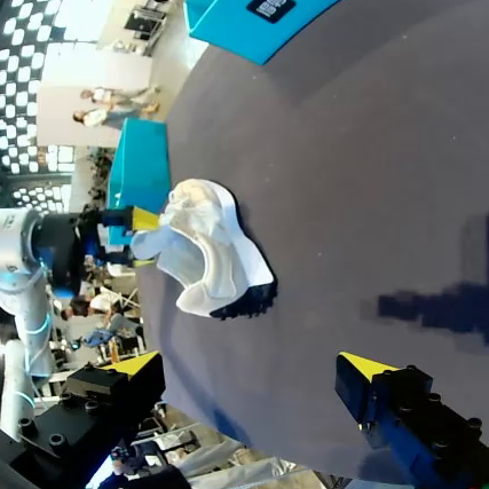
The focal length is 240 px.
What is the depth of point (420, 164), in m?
0.163
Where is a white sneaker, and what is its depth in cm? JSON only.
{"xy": [203, 247], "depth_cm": 31.1}
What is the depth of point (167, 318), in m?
0.684
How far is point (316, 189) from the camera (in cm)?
25.9
